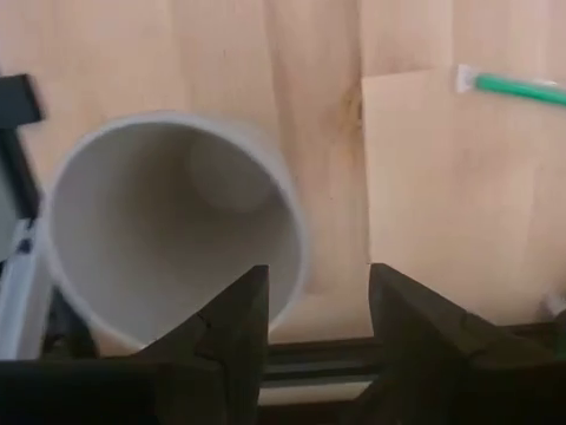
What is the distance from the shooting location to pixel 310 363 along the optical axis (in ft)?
0.805

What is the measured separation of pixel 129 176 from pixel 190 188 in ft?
0.208

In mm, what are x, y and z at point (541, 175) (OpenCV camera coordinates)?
(145, -21, 212)

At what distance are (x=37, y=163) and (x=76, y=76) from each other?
58mm

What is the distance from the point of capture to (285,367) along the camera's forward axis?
0.246m

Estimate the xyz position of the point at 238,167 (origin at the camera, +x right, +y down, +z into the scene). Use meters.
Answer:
(-0.025, -0.026, 0.219)

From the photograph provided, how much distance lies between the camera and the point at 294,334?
257 mm

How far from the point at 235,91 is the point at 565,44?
16.8cm

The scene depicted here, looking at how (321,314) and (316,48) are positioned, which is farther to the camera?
(321,314)

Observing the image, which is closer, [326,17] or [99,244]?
[99,244]

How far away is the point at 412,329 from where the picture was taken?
0.077 m

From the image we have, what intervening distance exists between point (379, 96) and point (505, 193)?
9.2 cm

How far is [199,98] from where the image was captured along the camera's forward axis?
20.8 cm

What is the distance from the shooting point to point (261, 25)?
19.4cm

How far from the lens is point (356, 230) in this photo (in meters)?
0.229

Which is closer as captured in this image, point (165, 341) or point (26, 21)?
point (165, 341)

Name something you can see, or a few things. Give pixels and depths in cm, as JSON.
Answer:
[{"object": "white paper cup", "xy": [177, 224], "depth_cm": 19.4}, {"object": "green straw", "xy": [560, 97], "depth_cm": 19.6}]

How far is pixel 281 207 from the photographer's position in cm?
21.6
